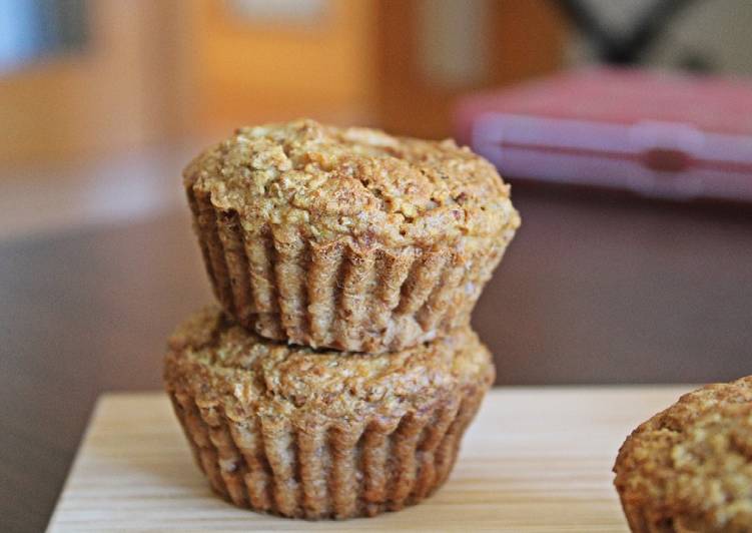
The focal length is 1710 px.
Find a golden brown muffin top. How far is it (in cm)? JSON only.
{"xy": [354, 183], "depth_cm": 34.7}
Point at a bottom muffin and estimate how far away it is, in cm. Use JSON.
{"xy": [320, 419], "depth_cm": 35.8}
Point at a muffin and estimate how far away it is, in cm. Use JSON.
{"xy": [348, 234], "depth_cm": 34.6}
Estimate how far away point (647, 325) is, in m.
0.481
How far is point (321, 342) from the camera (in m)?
0.360
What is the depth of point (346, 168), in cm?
35.1
